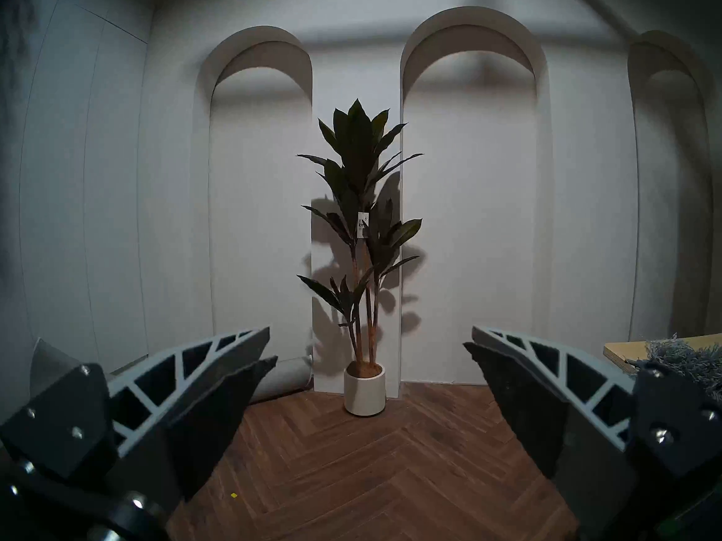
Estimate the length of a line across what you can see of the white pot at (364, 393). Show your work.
True size: about 21.2 cm
Edge pixels: (343, 392), (385, 391)
Size in pixels = sqrt((385 - 343)^2 + (392 - 391)^2) = 42 px
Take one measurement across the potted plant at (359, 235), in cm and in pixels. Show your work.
True size: about 147.8 cm
Edge pixels: (357, 415), (361, 105)
Size in pixels = sqrt((361 - 357)^2 + (415 - 105)^2) = 310 px
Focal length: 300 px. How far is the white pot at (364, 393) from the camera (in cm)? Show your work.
Depth = focal length * true size / size in pixels = 300 * 21.2 / 42 = 151.4 cm
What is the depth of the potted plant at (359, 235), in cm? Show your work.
Depth = focal length * true size / size in pixels = 300 * 147.8 / 310 = 143.0 cm
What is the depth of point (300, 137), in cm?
182.3
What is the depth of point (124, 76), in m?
1.561
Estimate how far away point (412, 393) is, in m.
1.697
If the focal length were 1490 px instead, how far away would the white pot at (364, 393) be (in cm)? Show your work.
Depth = focal length * true size / size in pixels = 1490 * 21.2 / 42 = 752.1 cm
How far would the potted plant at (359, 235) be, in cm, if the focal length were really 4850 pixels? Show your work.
Depth = focal length * true size / size in pixels = 4850 * 147.8 / 310 = 2312.4 cm
